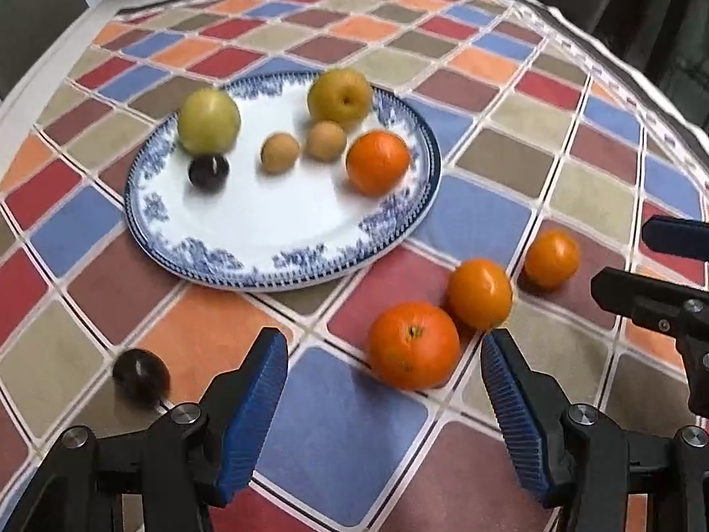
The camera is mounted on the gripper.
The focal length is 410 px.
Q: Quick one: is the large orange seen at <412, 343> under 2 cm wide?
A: No.
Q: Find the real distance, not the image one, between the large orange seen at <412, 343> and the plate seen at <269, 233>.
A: About 11.4 cm.
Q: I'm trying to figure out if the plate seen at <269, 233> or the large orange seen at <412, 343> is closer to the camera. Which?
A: The large orange.
